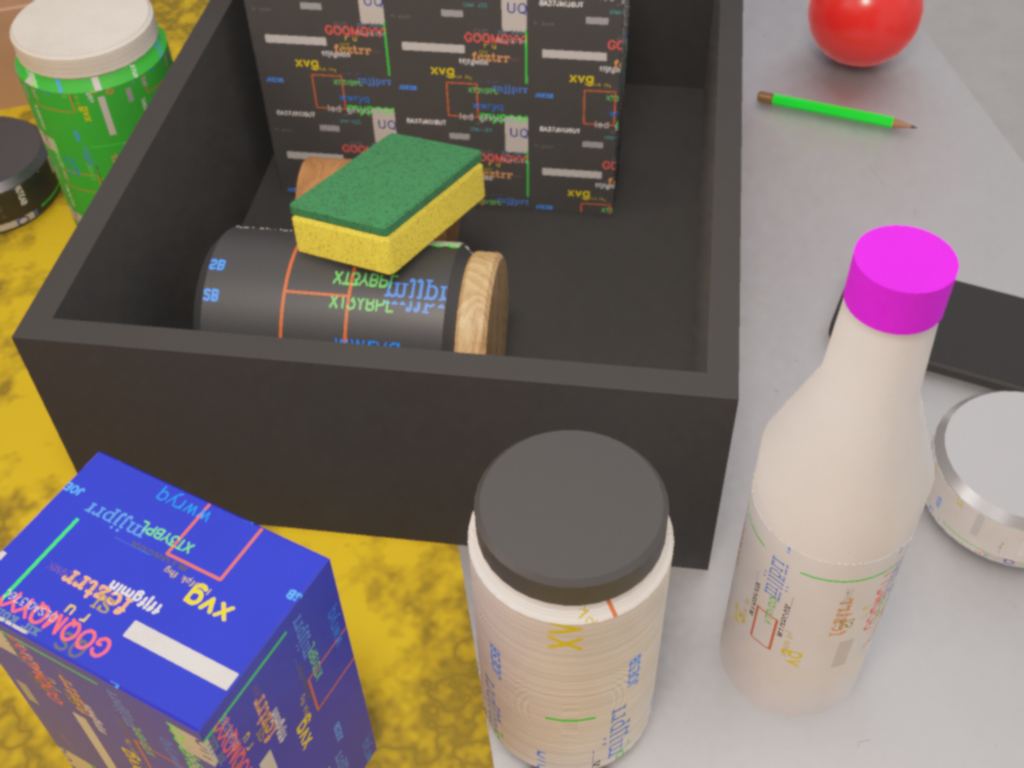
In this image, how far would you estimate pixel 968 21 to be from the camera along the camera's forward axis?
8.208ft

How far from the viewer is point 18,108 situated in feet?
2.669

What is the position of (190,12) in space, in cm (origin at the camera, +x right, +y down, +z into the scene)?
(-24.4, -28.2, 89.3)

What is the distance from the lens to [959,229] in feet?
2.307

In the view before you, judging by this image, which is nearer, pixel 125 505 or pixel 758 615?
pixel 125 505

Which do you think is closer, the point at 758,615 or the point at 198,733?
the point at 198,733

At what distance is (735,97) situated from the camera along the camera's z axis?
594 millimetres

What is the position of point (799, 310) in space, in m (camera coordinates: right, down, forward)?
(0.161, -0.041, 0.660)

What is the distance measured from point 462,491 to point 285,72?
0.949 feet

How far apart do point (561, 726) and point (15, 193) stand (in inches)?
18.82

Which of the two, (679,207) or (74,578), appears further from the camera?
(679,207)

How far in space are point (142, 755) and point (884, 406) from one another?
0.273 metres

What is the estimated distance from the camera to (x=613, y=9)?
2.024ft

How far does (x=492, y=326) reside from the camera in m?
0.565

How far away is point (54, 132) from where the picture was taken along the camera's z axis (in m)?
0.649

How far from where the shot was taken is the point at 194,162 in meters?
0.635

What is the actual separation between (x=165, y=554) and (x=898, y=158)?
0.549 m
